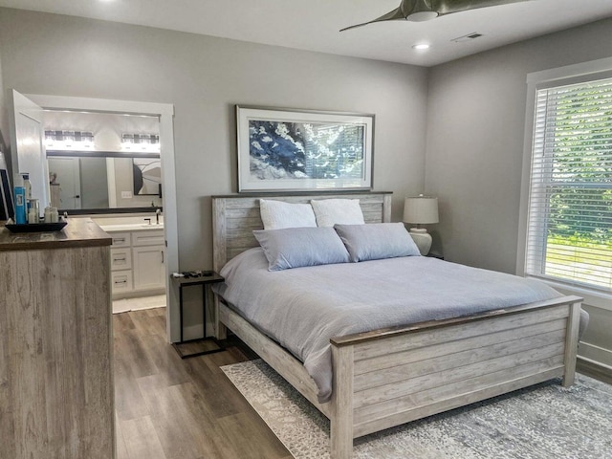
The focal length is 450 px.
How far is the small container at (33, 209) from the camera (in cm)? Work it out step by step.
Edges: (33, 198), (33, 223)
True size ≈ 11.6 cm
Apparent size = 223 - 198 = 25 px
Distance = focal length * true size / apparent size = 450 * 11.6 / 25 = 208.8 cm
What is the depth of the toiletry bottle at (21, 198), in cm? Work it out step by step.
Edges: (19, 173), (21, 224)
True size ≈ 22.8 cm
Apparent size = sqrt((21 - 19)^2 + (224 - 173)^2) = 51 px
Distance = focal length * true size / apparent size = 450 * 22.8 / 51 = 201.2 cm
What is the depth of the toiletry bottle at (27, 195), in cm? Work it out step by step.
Edges: (20, 172), (27, 214)
True size ≈ 19.9 cm
Apparent size = sqrt((27 - 20)^2 + (214 - 172)^2) = 43 px
Distance = focal length * true size / apparent size = 450 * 19.9 / 43 = 208.3 cm
